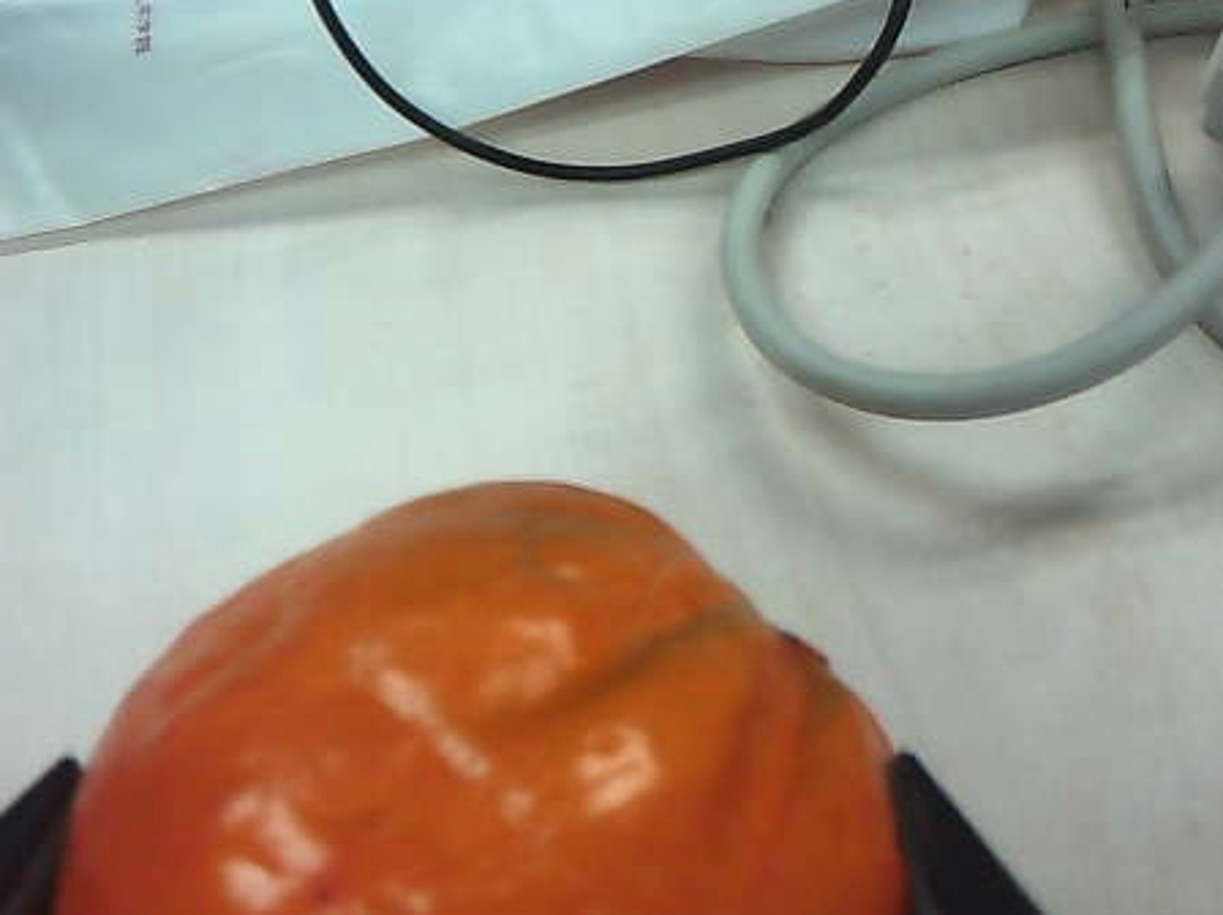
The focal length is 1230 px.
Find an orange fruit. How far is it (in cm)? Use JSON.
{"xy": [499, 723], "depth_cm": 8.2}
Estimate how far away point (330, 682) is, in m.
0.085
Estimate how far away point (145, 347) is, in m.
0.229
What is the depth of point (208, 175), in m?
0.244
